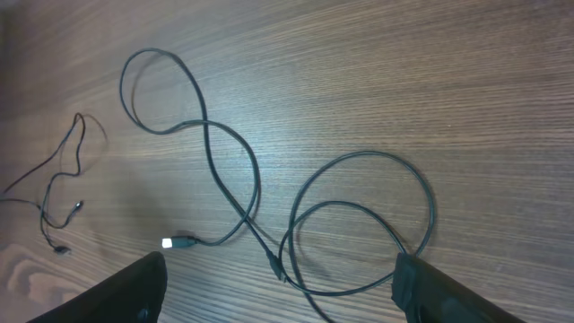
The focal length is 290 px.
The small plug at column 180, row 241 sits 31.8cm from the gripper's fingertips.
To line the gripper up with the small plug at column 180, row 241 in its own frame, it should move 13.5cm left and 17.9cm down.
